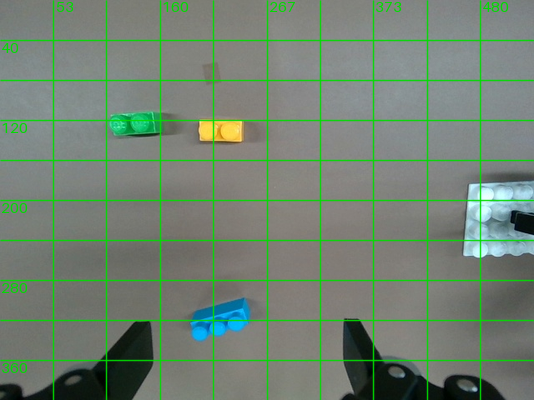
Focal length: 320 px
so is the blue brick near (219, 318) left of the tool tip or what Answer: Yes
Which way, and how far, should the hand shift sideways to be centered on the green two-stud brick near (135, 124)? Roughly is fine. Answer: Left by 7 inches
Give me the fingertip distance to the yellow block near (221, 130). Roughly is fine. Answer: 14 inches
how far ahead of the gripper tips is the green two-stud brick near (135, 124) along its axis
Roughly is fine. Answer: 12 inches
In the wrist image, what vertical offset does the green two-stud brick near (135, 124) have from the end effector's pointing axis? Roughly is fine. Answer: Up by 6 inches
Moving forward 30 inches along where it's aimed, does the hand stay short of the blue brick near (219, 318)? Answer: No
